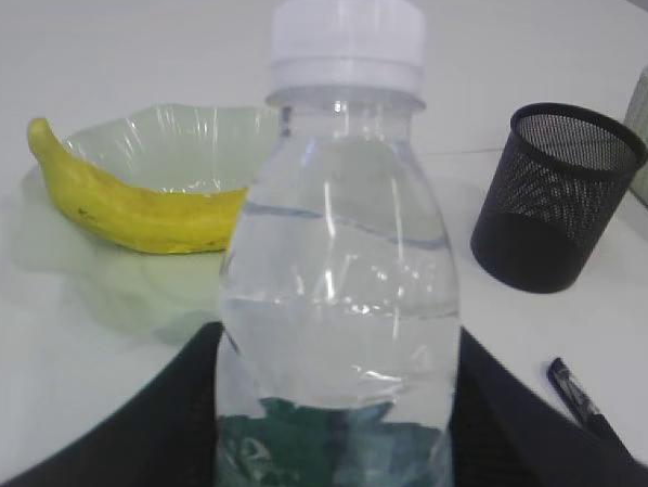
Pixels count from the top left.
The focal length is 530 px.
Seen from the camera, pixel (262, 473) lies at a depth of 9.4 cm.
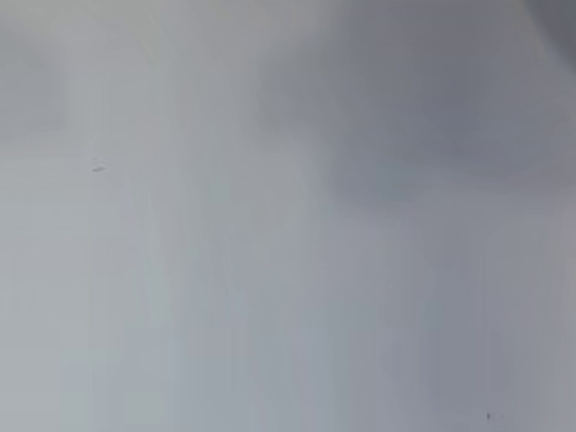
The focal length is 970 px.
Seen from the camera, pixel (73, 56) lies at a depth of 26.7 cm.
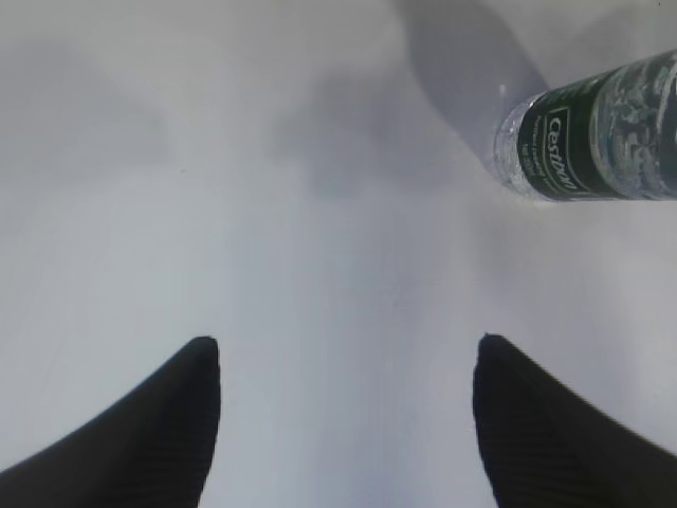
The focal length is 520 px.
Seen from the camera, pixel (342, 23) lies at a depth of 27.3 cm.
